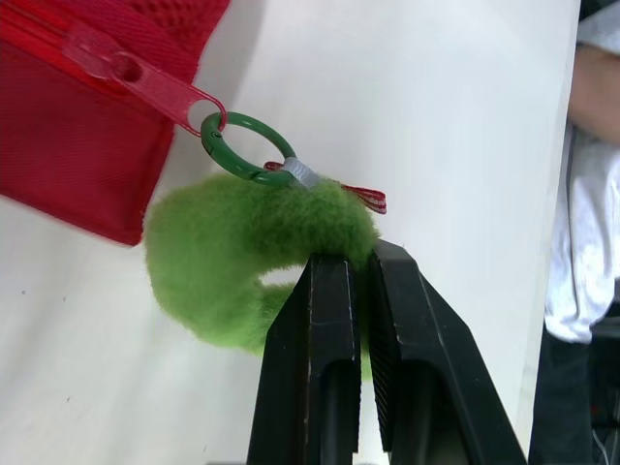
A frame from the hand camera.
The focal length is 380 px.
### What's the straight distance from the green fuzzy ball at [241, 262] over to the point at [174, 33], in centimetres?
Going straight from the green fuzzy ball at [241, 262] to the point at [174, 33] covers 9.4 centimetres.

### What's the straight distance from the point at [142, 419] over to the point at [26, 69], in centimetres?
Going straight from the point at [142, 419] to the point at [26, 69] covers 12.7 centimetres.

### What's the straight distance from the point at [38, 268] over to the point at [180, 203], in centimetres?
Going straight from the point at [38, 268] to the point at [180, 203] covers 7.0 centimetres.

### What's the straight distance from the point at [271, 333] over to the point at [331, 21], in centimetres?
Going straight from the point at [271, 333] to the point at [331, 21] covers 19.1 centimetres.

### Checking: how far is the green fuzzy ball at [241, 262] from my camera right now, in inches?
The green fuzzy ball at [241, 262] is at a depth of 3.6 inches.

